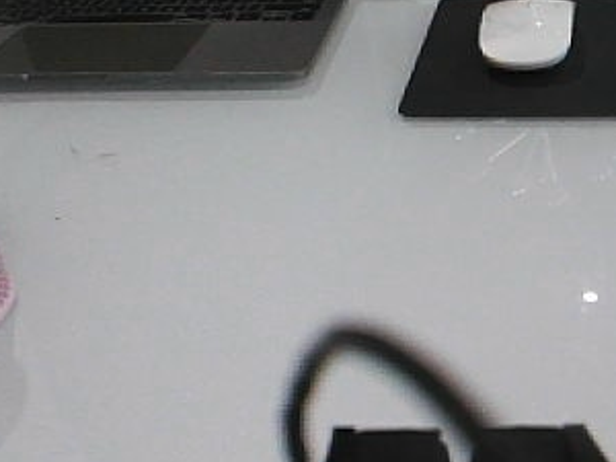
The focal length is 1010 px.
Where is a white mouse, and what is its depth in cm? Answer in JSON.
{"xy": [524, 33], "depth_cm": 62.6}
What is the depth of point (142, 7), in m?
0.742
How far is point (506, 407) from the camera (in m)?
0.365
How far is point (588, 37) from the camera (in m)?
0.664
